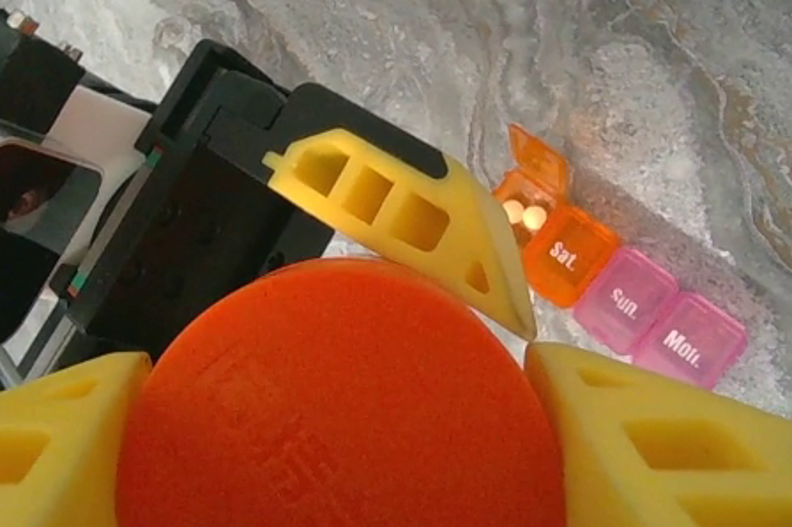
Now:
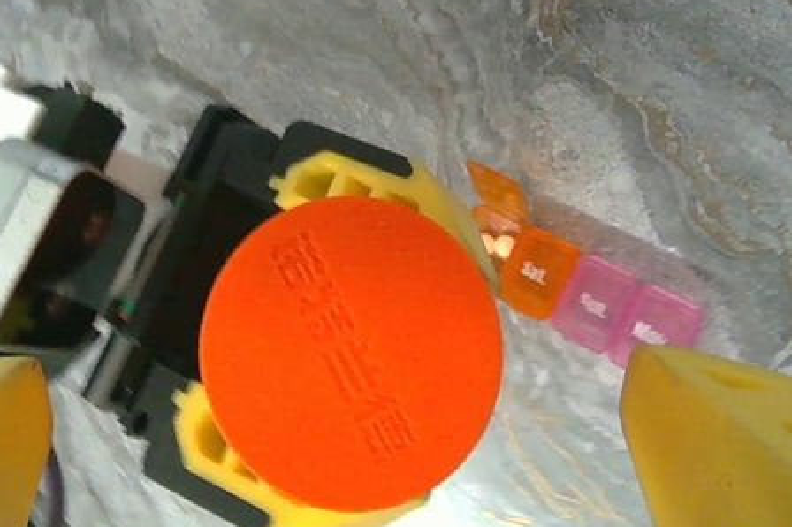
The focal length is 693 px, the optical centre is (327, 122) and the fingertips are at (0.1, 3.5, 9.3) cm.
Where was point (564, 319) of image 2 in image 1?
[588, 310]
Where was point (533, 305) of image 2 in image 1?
[556, 289]
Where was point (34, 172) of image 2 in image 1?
out of view
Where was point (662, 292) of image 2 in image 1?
[704, 302]
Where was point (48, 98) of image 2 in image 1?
out of view
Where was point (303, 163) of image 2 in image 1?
[309, 141]
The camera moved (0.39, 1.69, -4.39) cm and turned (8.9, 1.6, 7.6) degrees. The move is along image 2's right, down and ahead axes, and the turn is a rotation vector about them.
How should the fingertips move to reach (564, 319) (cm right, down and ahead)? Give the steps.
In image 1: (588, 310)
Lens distortion: small
Without the rotation = (588, 310) rotated by (-8.9, -1.6, -7.6) degrees = (610, 391)
Shift in y = 391 - 319 = 72 px
Pixels from centre = 391 - 122 = 269 px
Depth = (focal length * move down - pixels from centre * move ahead) / shift = (693 * 1.69 - 269 * (-4.39)) / 72 = (1171.17 - (-1180.91)) / 72 = 2352.08 / 72 = 32.7 cm
Right of the camera = (x - centre x) * depth / focal length = (564 - 327) * 32.7 / 693 = 11.2 cm
Down from the camera = (y - centre y) * depth / focal length = (319 - 122) * 32.7 / 693 = 9.3 cm
From the fingertips = (right, down, depth) - fingertips = (11.2, 9.3, 32.7) - (0.1, 3.5, 9.3) = (11.1, 5.8, 23.4) cm
Between the fingers? no
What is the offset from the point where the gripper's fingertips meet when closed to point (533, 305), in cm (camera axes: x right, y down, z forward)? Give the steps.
In image 1: (556, 289)
Lens distortion: small
Without the rotation = (556, 289) rotated by (-8.9, -1.6, -7.6) degrees = (573, 373)
Shift in y = 373 - 305 = 68 px
Pixels from centre = 373 - 122 = 251 px
Depth = (focal length * move down - pixels from centre * move ahead) / shift = (693 * 1.69 - 251 * (-4.39)) / 68 = (1171.17 - (-1101.89)) / 68 = 2273.06 / 68 = 33.4 cm
Right of the camera = (x - centre x) * depth / focal length = (533 - 327) * 33.4 / 693 = 9.9 cm
Down from the camera = (y - centre y) * depth / focal length = (305 - 122) * 33.4 / 693 = 8.8 cm
From the fingertips = (right, down, depth) - fingertips = (9.9, 8.8, 33.4) - (0.1, 3.5, 9.3) = (9.8, 5.3, 24.1) cm
Between the fingers? no
